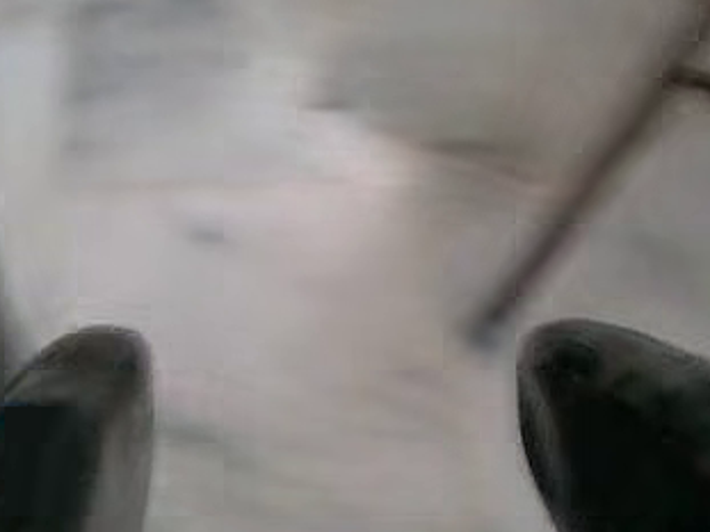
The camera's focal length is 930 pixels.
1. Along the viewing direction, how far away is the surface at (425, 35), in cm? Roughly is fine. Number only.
85
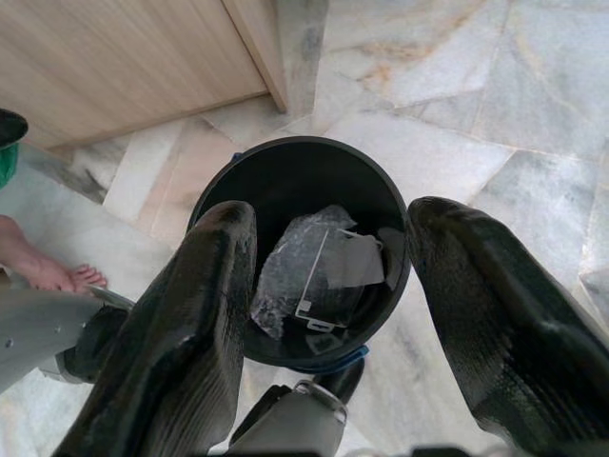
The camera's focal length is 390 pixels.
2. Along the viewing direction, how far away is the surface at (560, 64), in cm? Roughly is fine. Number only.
70
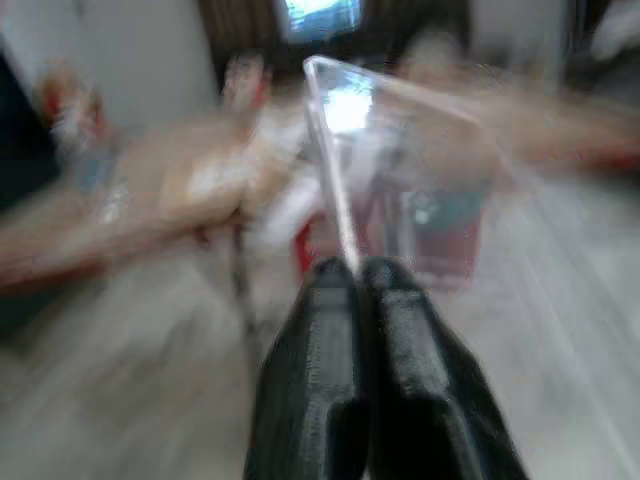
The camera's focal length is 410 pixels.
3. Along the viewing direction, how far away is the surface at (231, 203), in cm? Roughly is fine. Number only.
45
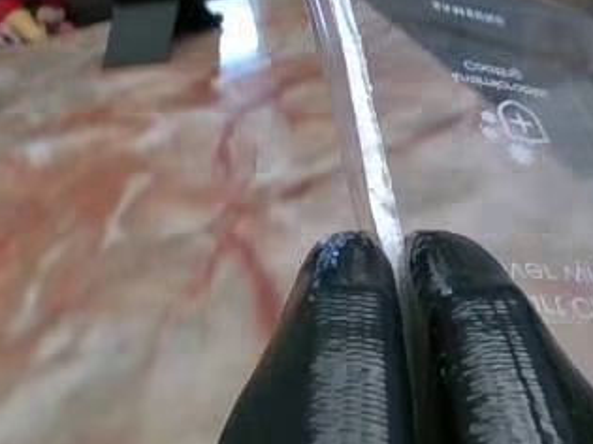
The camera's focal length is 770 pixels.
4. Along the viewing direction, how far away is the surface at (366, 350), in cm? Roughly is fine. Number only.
7
